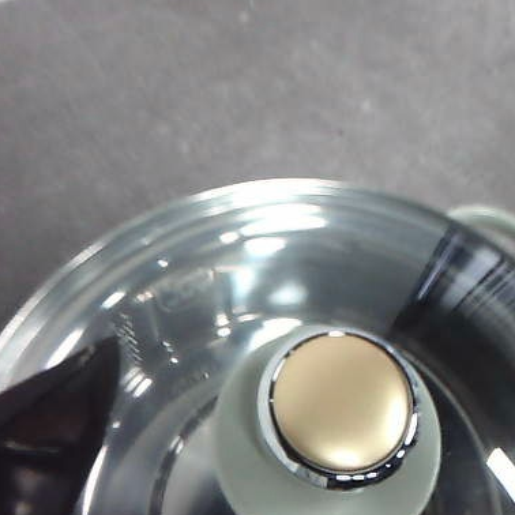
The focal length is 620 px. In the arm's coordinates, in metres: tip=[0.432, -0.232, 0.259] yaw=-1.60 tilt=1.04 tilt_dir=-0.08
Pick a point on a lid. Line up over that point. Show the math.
Lid: at (342, 348)
Where the gripper would land: (313, 436)
Offset right in the image: about 0.008 m
Offset up in the image: about 0.027 m
Image right, in the arm's axes = (cos(yaw), sin(yaw)) = (cos(-1.60), sin(-1.60)) = (-0.029, -1.000)
Image up, in the arm's axes = (-sin(yaw), cos(yaw)) = (1.000, -0.029)
Move = offset right * image right + offset up * image up = 0.008 * (-0.029, -1.000) + 0.027 * (1.000, -0.029) = (0.027, -0.009) m
New position = tip + move = (0.432, -0.232) + (0.027, -0.009) = (0.459, -0.241) m
Distance to move = sqrt(0.027^2 + (-0.009)^2) = 0.028 m
Lined up to begin with (within 0.02 m)? 0.028 >= 0.02, so no
